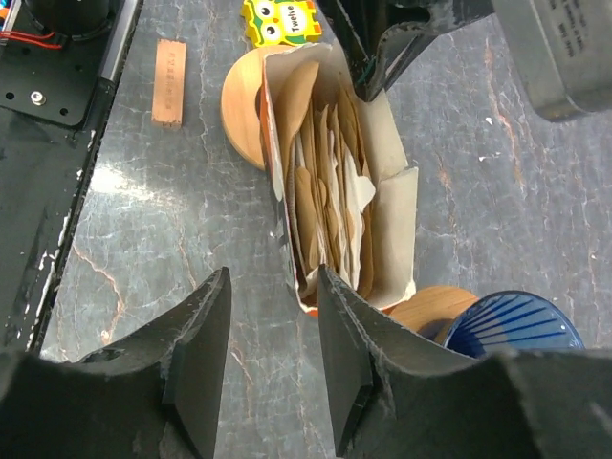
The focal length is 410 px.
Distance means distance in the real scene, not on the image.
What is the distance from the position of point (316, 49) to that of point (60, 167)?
0.231 metres

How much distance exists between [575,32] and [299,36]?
1.149 ft

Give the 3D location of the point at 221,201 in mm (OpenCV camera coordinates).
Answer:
(-75, -25, 364)

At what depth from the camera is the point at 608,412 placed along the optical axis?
3.2cm

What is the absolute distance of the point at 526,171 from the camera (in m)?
0.489

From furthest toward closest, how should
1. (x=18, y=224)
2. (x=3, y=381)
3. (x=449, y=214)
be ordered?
1. (x=449, y=214)
2. (x=18, y=224)
3. (x=3, y=381)

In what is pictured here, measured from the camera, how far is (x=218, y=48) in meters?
0.380

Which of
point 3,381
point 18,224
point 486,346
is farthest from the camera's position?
point 18,224

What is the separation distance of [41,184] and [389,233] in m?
0.273

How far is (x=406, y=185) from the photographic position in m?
0.218

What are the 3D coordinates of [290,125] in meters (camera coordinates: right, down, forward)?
(-0.009, -0.056, 0.225)

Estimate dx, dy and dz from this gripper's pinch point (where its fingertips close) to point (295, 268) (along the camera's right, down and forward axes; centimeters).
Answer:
(0.6, 0.2, 6.1)

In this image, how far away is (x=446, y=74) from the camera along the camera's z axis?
0.467m

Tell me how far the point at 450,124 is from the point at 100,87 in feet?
1.158

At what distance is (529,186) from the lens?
1.599ft

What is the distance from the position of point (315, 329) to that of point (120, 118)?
0.253 m

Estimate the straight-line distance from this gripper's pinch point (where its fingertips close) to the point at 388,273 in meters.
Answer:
0.094

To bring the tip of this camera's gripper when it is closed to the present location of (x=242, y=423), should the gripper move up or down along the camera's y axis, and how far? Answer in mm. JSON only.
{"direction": "down", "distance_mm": 147}

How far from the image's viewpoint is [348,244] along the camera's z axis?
0.219 meters

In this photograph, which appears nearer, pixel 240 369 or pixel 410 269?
pixel 410 269

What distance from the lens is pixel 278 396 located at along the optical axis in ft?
1.182

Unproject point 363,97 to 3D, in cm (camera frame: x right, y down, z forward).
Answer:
(3.0, -6.9, 21.8)

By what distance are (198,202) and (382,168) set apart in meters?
0.188

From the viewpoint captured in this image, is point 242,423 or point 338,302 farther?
point 242,423

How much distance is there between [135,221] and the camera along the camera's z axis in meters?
0.337

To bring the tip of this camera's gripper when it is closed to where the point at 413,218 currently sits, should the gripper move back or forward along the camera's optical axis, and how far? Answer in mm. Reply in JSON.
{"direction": "forward", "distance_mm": 69}

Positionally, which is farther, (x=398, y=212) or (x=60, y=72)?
(x=60, y=72)
